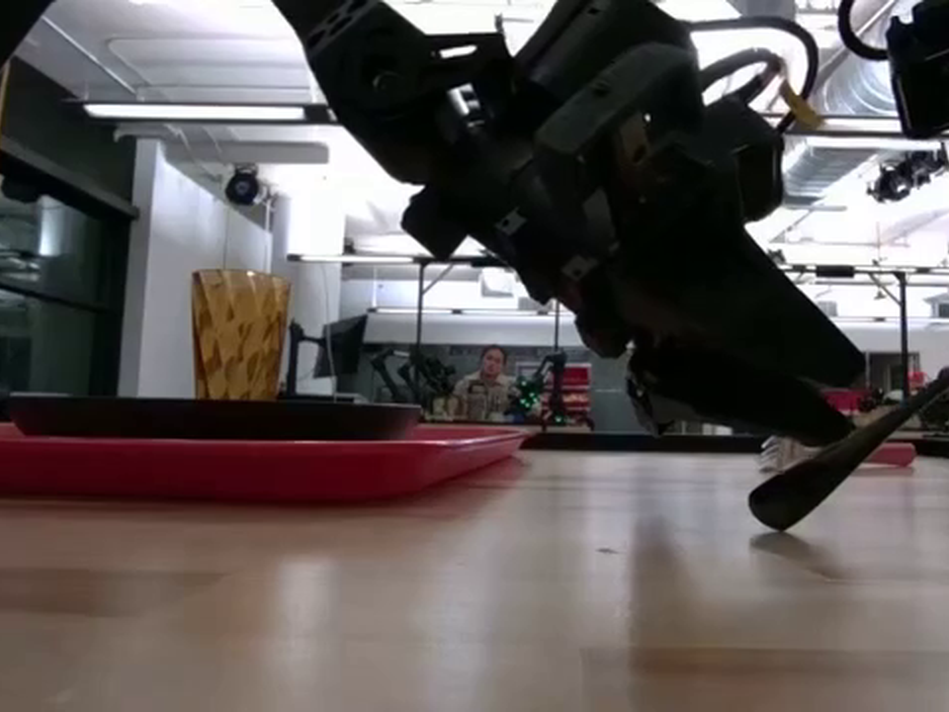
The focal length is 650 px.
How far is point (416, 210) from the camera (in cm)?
31.4
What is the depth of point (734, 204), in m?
0.209
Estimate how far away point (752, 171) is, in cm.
26.6
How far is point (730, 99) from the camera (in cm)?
26.3
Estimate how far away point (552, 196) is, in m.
0.183
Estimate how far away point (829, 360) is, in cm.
19.1
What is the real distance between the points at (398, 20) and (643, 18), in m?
0.112
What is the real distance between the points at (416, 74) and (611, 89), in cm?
13.9
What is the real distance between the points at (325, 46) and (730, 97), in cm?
18.6
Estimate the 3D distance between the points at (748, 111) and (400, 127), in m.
0.152
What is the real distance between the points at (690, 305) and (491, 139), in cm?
14.1
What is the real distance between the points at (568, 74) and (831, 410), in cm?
18.0
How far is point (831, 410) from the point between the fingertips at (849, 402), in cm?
2.1
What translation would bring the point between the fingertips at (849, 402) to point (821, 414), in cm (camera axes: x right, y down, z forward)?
0.1, 0.6, 2.1
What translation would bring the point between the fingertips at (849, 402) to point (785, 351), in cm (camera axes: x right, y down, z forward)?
-2.6, -1.6, -1.5
